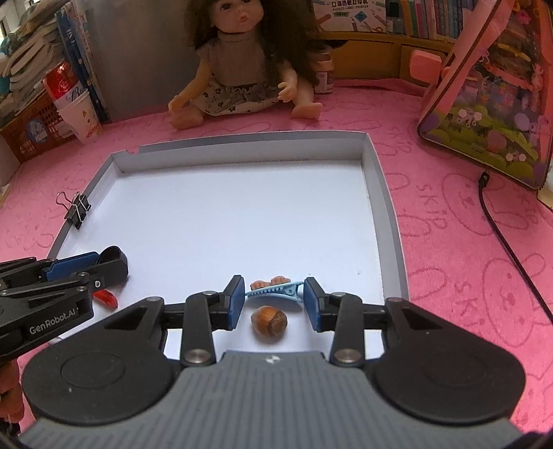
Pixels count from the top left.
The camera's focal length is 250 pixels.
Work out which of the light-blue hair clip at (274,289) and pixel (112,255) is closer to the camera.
light-blue hair clip at (274,289)
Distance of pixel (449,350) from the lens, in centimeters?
5.0
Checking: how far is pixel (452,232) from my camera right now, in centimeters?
18.4
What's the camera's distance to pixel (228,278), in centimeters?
18.8
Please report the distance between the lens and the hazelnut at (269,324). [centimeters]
14.9
